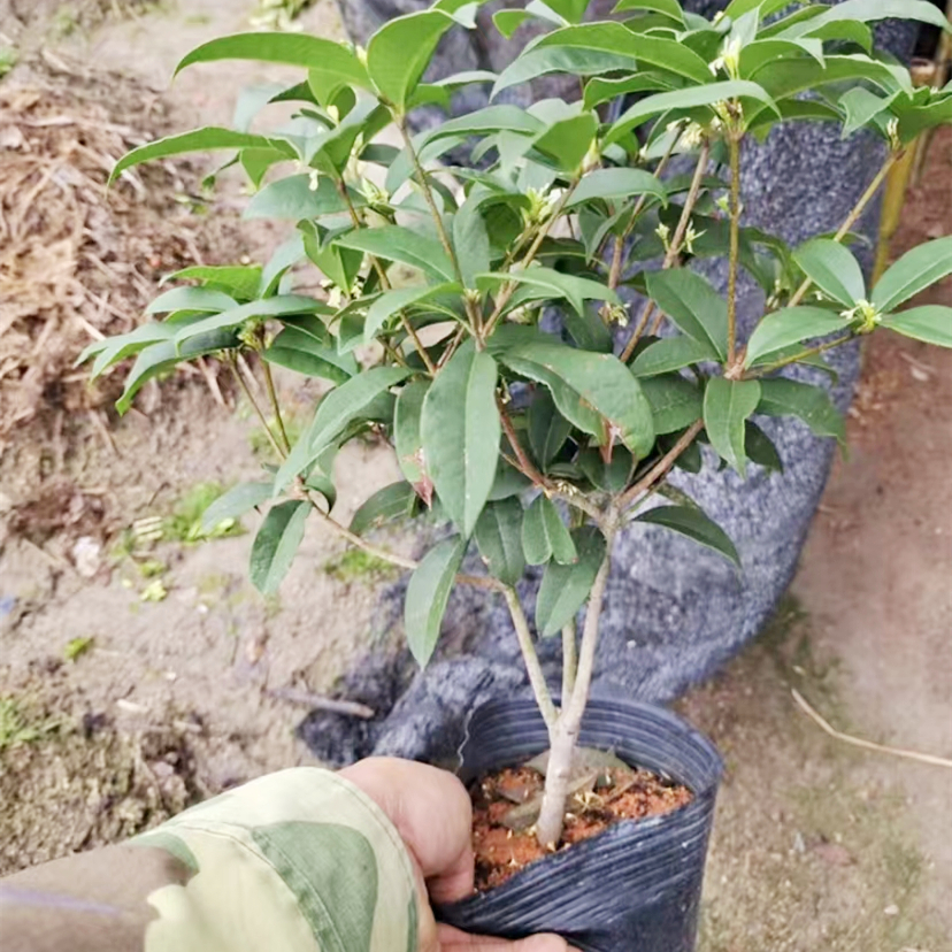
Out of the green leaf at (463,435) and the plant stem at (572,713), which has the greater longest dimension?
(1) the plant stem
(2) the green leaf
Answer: 1
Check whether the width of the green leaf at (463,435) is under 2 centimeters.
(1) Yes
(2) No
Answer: 2
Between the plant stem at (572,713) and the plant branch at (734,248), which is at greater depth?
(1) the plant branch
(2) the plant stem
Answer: 2
